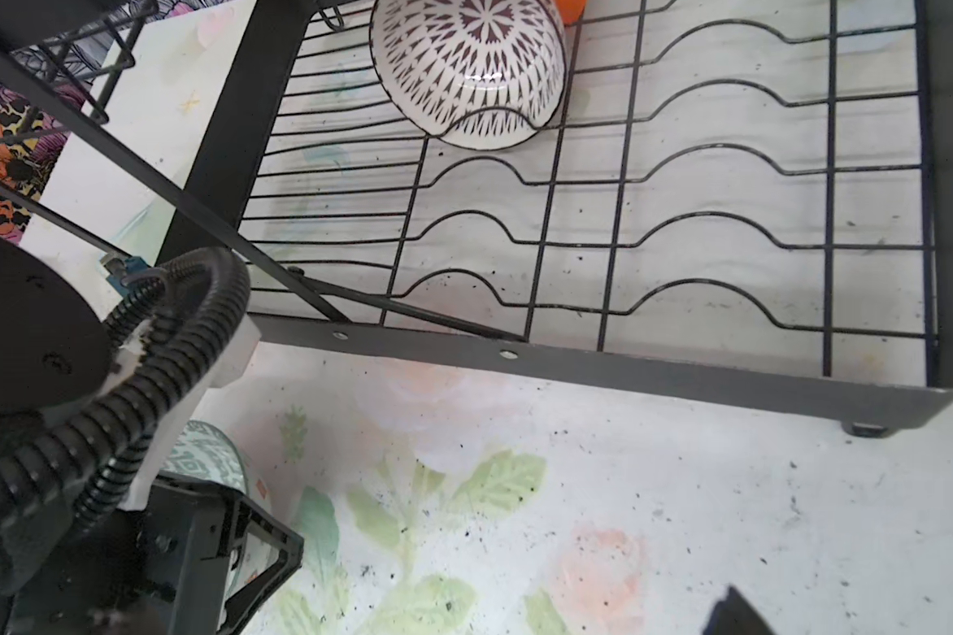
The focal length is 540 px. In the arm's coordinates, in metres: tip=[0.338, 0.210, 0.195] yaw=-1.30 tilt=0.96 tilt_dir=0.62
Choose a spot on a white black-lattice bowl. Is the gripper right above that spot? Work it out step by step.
White black-lattice bowl: pixel (464, 22)
Spot straight below the gripper: (603, 595)
Offset right in the picture: about -0.035 m
Offset up in the picture: about 0.295 m
Picture right, in the arm's axes = (cos(yaw), sin(yaw)) = (cos(-1.30), sin(-1.30)) = (0.267, -0.964)
Picture up, in the arm's axes = (-sin(yaw), cos(yaw)) = (0.964, 0.267)
Move = offset right * picture right + offset up * picture up = -0.035 * (0.267, -0.964) + 0.295 * (0.964, 0.267) = (0.275, 0.113) m
Goal = tip + move = (0.338, 0.210) + (0.275, 0.113) = (0.613, 0.323) m
Distance to move = sqrt(0.275^2 + 0.113^2) = 0.297 m
Lined up (within 0.02 m)? 0.297 >= 0.02, so no
